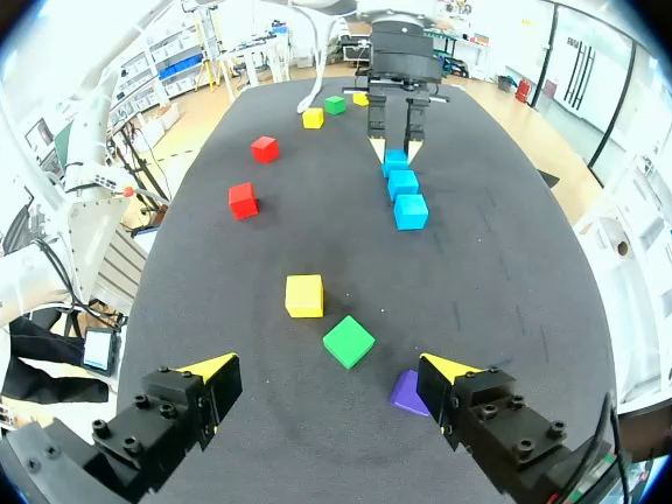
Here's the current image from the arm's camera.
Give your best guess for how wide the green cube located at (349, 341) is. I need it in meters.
Approximately 0.031m.

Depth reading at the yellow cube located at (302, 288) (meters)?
Approximately 0.210m.

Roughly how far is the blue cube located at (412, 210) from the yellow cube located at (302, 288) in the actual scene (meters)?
Approximately 0.142m.

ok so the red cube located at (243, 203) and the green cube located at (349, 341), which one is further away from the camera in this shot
The red cube.

